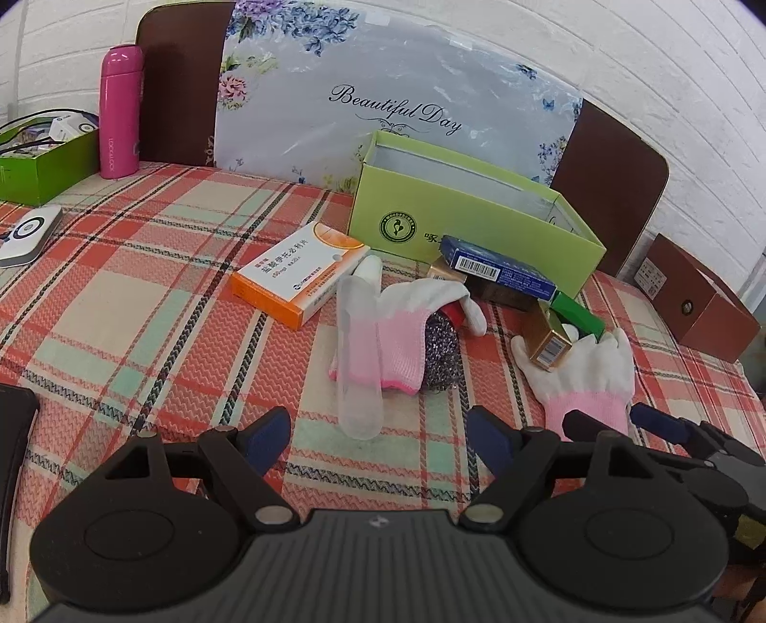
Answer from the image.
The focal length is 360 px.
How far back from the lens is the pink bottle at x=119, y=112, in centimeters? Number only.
31.8
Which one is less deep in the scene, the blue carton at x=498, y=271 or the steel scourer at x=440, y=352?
steel scourer
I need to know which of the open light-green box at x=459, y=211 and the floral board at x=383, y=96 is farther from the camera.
floral board
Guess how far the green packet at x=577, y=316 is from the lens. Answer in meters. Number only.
0.308
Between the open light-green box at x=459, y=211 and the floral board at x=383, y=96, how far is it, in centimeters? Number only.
20.2
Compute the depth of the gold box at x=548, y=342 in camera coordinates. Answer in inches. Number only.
10.1
